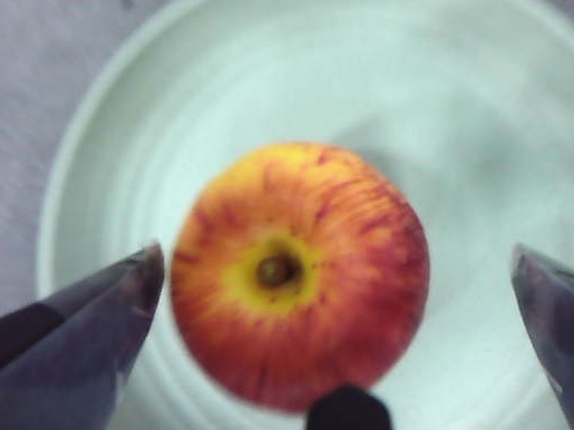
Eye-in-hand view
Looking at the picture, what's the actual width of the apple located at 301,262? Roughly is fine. 7 centimetres
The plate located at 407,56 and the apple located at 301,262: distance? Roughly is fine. 10 centimetres
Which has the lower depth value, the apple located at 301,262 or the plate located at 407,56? The apple
